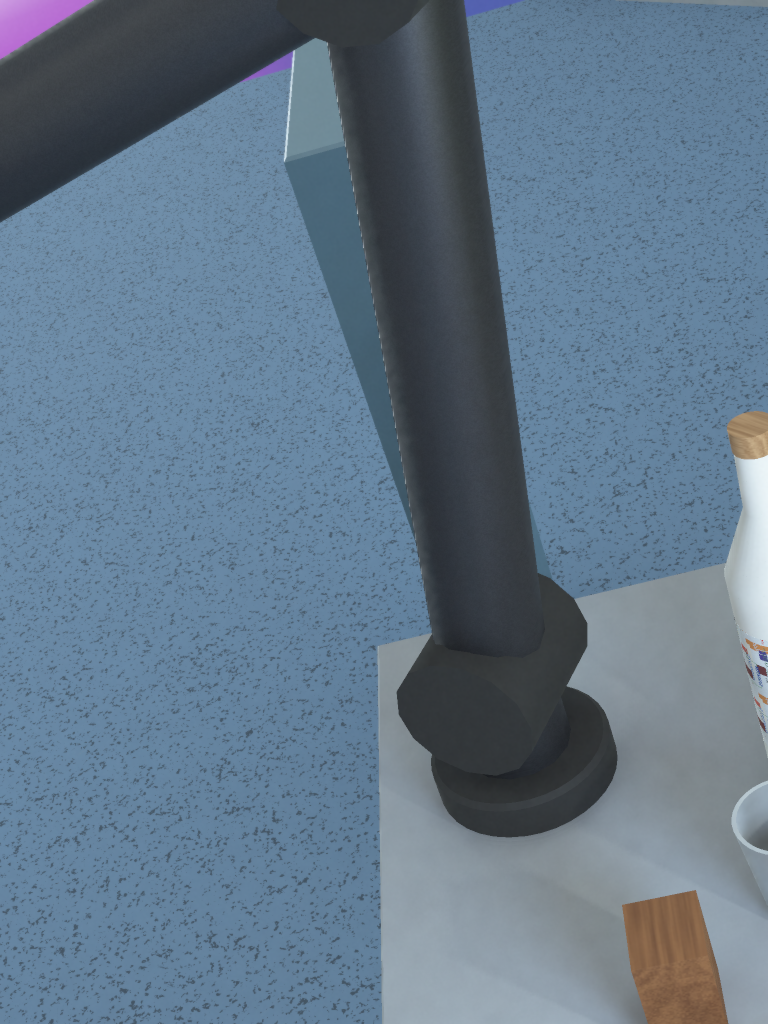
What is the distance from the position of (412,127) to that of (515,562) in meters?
0.34

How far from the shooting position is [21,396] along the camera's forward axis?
4.31 m

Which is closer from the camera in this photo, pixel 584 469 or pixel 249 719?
pixel 249 719

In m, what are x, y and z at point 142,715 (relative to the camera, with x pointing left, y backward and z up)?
(0.409, -3.190, -0.345)

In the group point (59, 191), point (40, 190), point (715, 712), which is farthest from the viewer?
point (59, 191)

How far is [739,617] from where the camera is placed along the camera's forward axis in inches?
50.13

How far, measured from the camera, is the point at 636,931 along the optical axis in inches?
46.77

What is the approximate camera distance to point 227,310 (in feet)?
14.33

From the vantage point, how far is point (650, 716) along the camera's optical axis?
1.46 m

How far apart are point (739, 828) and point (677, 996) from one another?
0.397 feet

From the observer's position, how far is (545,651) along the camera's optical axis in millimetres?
1352

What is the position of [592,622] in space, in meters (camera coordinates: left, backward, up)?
(-0.175, -1.577, -0.093)

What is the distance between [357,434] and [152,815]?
3.433 ft

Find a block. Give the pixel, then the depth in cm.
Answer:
(674,961), 116.0 cm

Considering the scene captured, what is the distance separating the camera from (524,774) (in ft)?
4.58

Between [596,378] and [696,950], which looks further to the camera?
[596,378]

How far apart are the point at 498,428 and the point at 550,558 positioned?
2.01m

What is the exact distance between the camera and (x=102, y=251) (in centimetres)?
486.4
